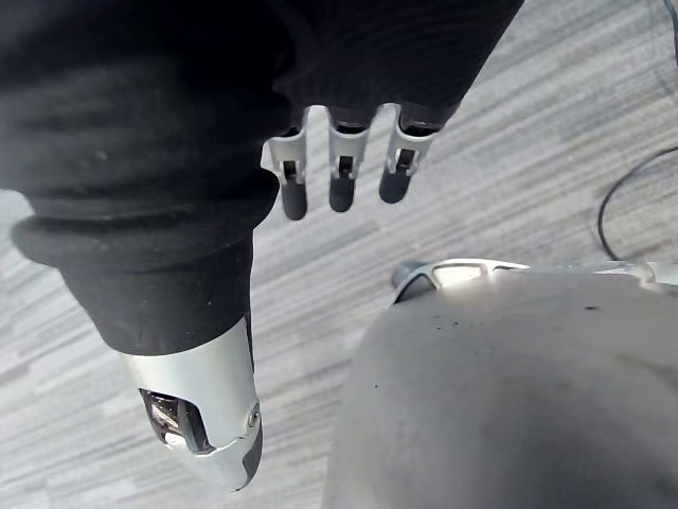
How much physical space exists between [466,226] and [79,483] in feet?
3.293

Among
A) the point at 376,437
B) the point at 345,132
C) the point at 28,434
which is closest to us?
the point at 345,132

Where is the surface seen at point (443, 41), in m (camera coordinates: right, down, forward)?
(0.024, -0.047, 0.067)

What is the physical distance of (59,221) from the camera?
0.046 metres

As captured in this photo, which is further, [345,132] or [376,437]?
[376,437]

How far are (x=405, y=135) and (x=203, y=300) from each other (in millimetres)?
104

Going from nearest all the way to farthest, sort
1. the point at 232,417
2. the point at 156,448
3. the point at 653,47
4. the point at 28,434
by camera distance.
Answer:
the point at 232,417
the point at 653,47
the point at 156,448
the point at 28,434

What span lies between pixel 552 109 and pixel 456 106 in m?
0.580

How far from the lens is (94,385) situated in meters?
0.758

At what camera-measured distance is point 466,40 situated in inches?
2.63

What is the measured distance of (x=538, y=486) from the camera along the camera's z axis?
0.081m

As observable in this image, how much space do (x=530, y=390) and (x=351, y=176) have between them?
0.516 feet

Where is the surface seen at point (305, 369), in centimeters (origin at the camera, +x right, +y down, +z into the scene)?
(-4.0, 18.9, 60.0)

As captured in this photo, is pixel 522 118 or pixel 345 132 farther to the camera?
pixel 522 118

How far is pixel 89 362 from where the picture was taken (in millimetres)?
772

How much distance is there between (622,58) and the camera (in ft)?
1.636

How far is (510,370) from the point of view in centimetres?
12.5

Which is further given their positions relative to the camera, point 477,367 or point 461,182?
point 461,182

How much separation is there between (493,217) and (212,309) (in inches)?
22.13

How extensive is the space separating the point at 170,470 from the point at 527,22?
1086 mm

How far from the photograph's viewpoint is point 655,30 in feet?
1.599

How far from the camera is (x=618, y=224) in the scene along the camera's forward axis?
18.78 inches

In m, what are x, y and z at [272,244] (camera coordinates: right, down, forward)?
(-0.111, -0.048, 0.654)
